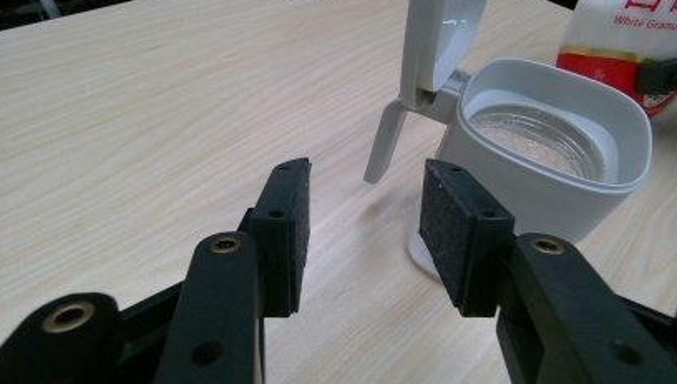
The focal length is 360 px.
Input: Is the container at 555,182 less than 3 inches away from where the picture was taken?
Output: No.
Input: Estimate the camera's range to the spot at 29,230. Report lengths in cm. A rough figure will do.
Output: Somewhere near 22 centimetres.
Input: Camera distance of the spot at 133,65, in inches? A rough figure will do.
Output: The camera is 13 inches from the spot at 133,65.
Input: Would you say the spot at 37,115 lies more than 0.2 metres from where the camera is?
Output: Yes.
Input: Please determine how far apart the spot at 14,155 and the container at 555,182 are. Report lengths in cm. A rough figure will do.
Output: Looks like 33 centimetres.
